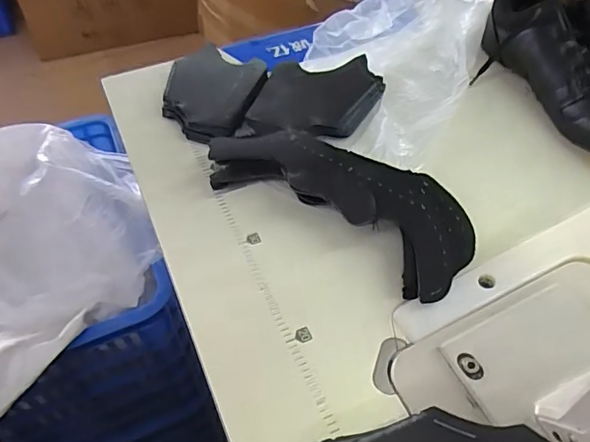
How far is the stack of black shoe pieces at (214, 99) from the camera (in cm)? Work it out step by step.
Edge pixels: (217, 49), (188, 139)
Actual size ≈ 10.2 cm
Size in pixels = sqrt((217 - 188)^2 + (139 - 49)^2) = 95 px
Focal length ≈ 500 px
Distance = focal length * actual size / size in pixels = 500 * 10.2 / 95 = 53.7 cm
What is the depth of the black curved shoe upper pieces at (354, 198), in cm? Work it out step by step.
Edge pixels: (209, 142), (452, 281)
Actual size ≈ 24.1 cm
Size in pixels = sqrt((452 - 209)^2 + (281 - 142)^2) = 280 px
Distance = focal length * actual size / size in pixels = 500 * 24.1 / 280 = 43.0 cm
